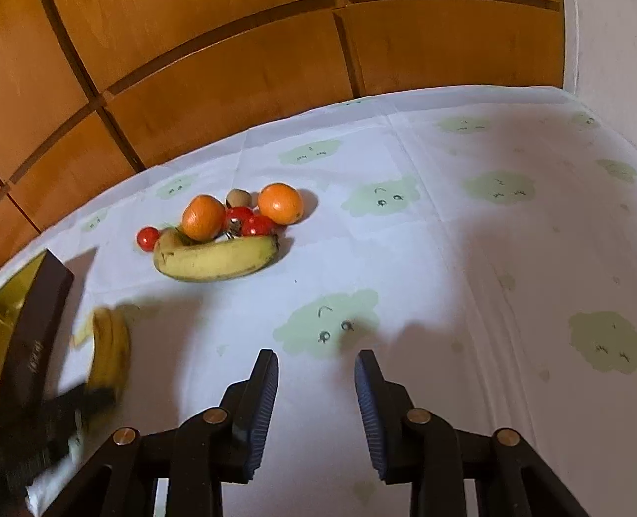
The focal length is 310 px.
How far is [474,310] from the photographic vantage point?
0.537 ft

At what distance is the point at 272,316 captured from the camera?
19.8 cm

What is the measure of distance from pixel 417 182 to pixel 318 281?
12.5cm

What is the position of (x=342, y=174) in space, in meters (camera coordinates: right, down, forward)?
(0.023, -0.080, 0.282)

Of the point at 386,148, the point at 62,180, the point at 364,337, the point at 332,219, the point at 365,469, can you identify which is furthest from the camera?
the point at 62,180

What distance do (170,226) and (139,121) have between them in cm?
24.1

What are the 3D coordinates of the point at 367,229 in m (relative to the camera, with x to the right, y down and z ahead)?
(0.037, -0.022, 0.228)

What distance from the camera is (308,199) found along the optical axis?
0.885 ft

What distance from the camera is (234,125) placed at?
16.71 inches

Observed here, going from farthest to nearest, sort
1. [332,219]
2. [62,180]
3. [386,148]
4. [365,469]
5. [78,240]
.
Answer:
1. [62,180]
2. [78,240]
3. [386,148]
4. [332,219]
5. [365,469]

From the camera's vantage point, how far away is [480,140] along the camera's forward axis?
0.274 m

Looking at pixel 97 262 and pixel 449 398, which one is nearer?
pixel 449 398

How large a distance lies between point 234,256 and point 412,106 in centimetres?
30.2

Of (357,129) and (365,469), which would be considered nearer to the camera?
(365,469)

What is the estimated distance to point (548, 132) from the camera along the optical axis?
0.265m

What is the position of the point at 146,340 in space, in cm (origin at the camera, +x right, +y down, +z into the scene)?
(-13.7, 6.4, 21.0)

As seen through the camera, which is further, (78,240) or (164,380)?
(78,240)

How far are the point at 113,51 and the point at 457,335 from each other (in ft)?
1.763

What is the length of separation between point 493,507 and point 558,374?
0.121 meters

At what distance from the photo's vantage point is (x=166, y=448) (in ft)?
0.205

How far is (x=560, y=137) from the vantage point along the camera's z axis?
0.839 feet

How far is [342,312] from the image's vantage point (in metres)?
0.187

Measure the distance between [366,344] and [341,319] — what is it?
23 millimetres
